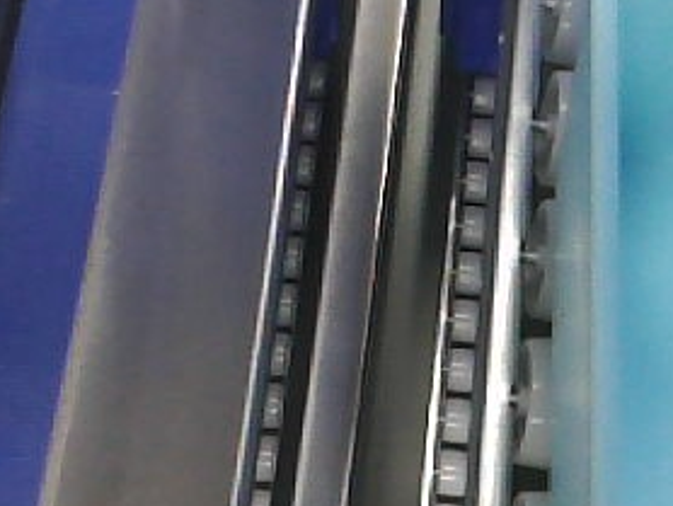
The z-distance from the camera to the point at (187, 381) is ten inches.
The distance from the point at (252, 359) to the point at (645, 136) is four inches.
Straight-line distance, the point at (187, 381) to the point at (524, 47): four inches.
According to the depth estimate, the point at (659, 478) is ten inches from the camera.
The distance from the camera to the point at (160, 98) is eleven inches.
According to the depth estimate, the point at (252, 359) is ten inches from the camera.
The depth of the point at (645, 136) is eleven inches.
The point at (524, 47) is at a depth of eleven inches.
